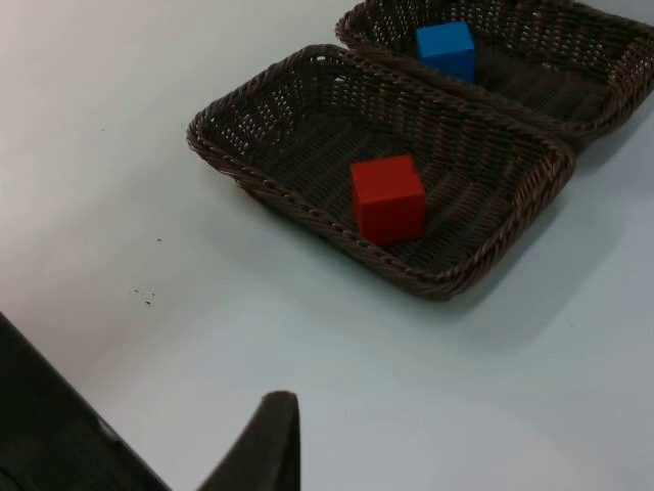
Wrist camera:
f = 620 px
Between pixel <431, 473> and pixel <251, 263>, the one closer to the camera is pixel <431, 473>.
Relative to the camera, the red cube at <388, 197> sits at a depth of 47.5 cm.
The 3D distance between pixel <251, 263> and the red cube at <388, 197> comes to 13.0 cm.
